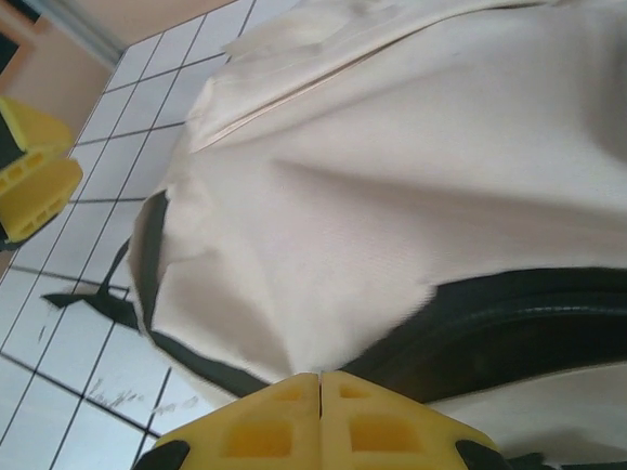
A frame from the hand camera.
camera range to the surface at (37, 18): 683 mm
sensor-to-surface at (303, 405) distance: 75 mm
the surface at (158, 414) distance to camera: 316 mm
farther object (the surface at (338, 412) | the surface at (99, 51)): The surface at (99, 51)
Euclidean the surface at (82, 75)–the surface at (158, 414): 658 mm
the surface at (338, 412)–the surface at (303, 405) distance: 7 mm
